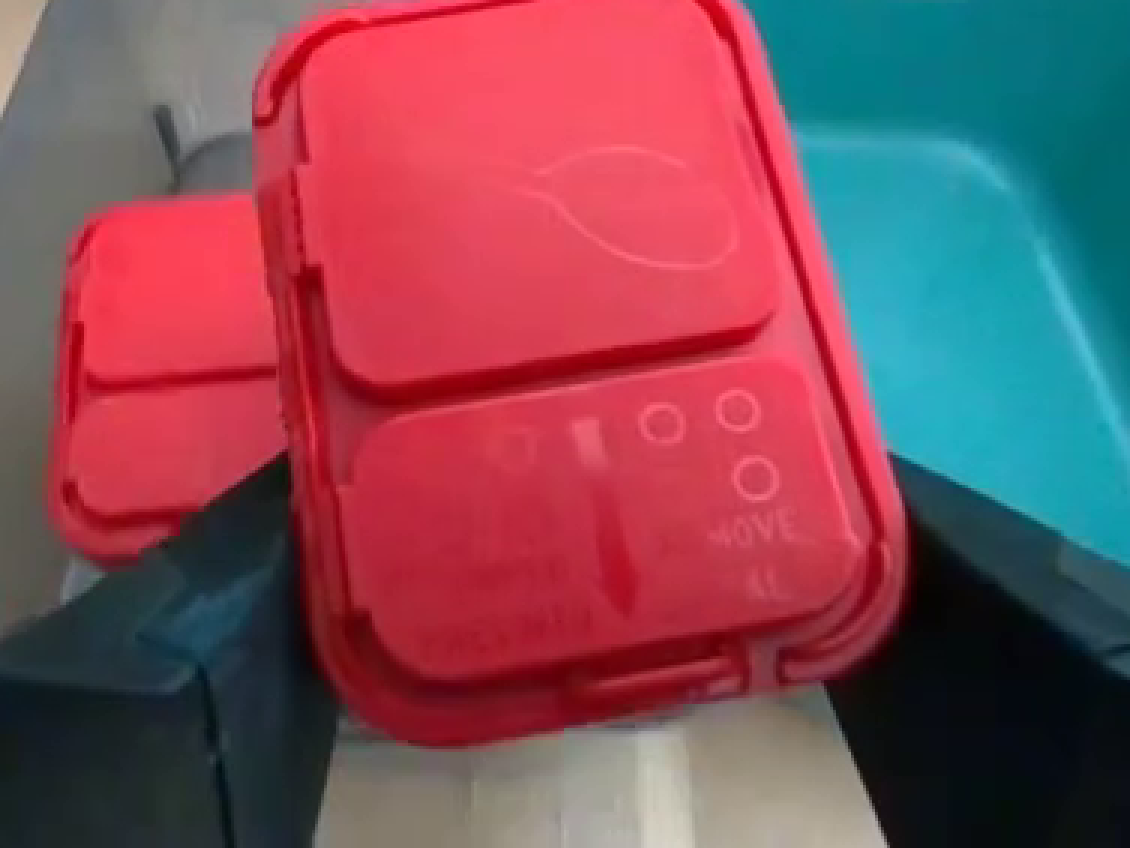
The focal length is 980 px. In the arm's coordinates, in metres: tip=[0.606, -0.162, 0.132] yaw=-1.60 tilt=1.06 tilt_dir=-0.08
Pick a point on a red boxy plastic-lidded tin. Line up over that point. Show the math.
Red boxy plastic-lidded tin: at (576, 340)
Where the gripper would land: (559, 476)
Gap right in the image: about -0.005 m
Gap up in the image: about -0.007 m (measured parallel to the ground, though from here the point appears above the landing spot)
Image right, in the arm's axes = (cos(yaw), sin(yaw)) = (cos(-1.60), sin(-1.60)) = (-0.029, -1.000)
Image up, in the arm's axes = (-sin(yaw), cos(yaw)) = (1.000, -0.029)
Move = gap right * image right + gap up * image up = -0.005 * (-0.029, -1.000) + (-0.007) * (1.000, -0.029) = (-0.007, 0.005) m
Goal = tip + move = (0.606, -0.162) + (-0.007, 0.005) = (0.599, -0.157) m
Length of the move = sqrt((-0.007)^2 + 0.005^2) = 0.009 m
Lined up before moving (within 0.02 m)? 0.009 < 0.02, so yes
